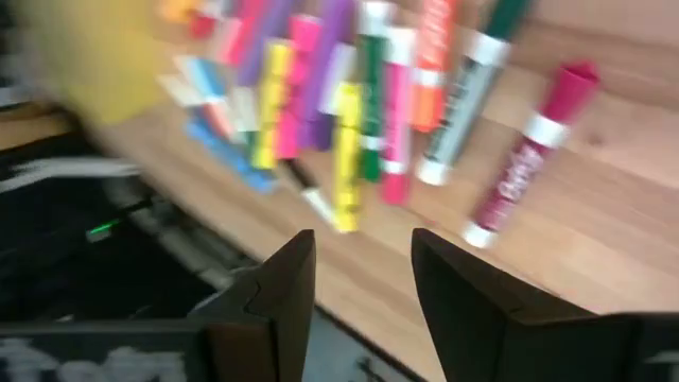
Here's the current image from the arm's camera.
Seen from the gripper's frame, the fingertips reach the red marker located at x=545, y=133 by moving 95 mm to the right, 21 mm up and 77 mm forward.
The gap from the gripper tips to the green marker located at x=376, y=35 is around 145 mm.
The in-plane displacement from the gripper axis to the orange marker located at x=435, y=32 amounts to 42 mm to the right and 70 mm up.
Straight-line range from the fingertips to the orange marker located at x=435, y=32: 135 mm.
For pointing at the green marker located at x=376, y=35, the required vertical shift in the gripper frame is up.
